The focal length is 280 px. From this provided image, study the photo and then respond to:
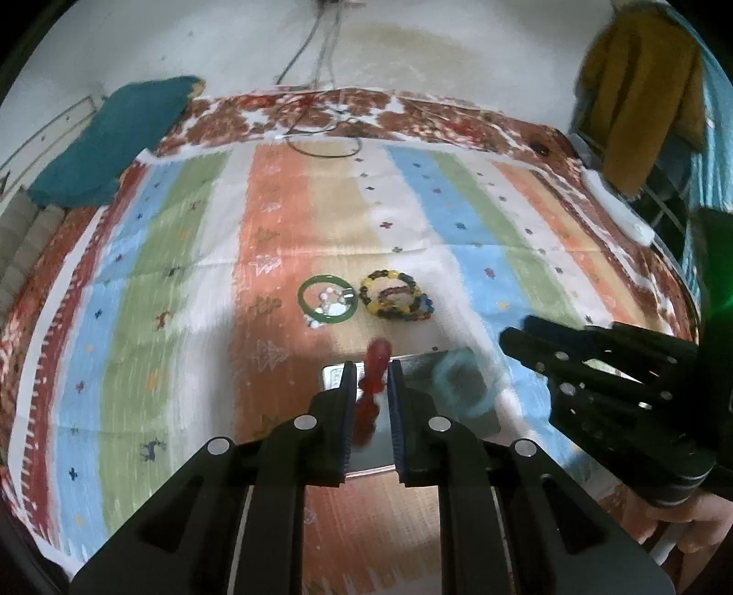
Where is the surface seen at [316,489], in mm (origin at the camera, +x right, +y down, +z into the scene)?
(-50, 168, 210)

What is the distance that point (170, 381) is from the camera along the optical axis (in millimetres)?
238

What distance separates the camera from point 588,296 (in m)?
0.440

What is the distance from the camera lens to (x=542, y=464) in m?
0.056

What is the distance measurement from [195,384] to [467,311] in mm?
344

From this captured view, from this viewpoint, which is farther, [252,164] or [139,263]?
[252,164]

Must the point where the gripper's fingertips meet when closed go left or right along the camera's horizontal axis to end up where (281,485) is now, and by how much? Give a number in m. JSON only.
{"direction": "left", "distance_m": 0.020}

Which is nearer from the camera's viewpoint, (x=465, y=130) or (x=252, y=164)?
(x=252, y=164)

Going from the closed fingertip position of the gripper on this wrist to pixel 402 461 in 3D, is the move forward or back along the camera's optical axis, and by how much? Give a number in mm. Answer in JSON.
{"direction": "back", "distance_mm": 63}

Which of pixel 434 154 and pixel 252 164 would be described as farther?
pixel 434 154

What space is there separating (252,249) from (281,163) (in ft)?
0.877

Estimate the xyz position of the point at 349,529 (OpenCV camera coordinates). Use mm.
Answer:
(-20, 201, 188)

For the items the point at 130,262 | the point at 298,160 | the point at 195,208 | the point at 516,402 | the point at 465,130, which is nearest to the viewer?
the point at 516,402

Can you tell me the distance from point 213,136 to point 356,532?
0.881 meters

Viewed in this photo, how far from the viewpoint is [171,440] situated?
0.202 m

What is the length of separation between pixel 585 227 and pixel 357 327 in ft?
2.488

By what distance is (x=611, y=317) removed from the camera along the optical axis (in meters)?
0.418

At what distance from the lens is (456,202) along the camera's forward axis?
0.536 metres

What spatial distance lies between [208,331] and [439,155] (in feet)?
2.280

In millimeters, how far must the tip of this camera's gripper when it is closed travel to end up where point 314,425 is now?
59

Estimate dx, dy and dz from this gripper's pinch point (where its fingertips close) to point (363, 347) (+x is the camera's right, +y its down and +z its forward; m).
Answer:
(-0.008, 0.016, 0.183)

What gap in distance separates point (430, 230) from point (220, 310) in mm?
345

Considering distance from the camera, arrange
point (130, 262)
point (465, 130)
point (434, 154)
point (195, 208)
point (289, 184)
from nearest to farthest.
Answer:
point (130, 262), point (195, 208), point (289, 184), point (434, 154), point (465, 130)

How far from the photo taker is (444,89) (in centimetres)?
83.6

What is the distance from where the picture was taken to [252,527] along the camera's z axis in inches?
1.51

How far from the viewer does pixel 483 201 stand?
565 mm

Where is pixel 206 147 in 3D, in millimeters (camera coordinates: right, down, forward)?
(-425, -400, 556)
